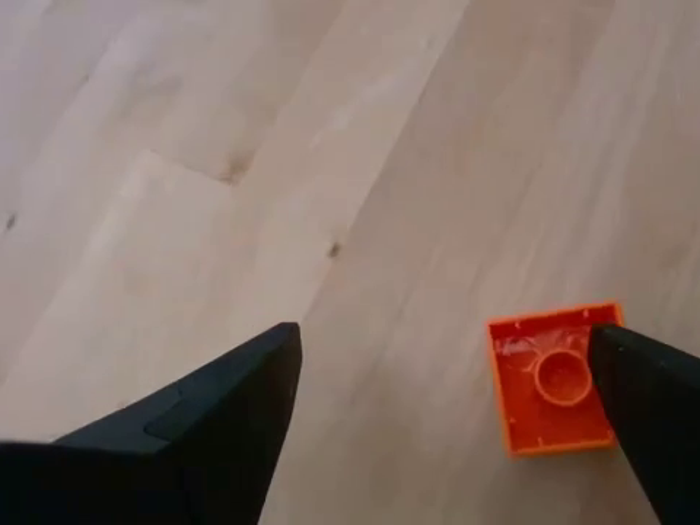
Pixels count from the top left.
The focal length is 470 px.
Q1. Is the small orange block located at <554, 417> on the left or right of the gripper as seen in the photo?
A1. right

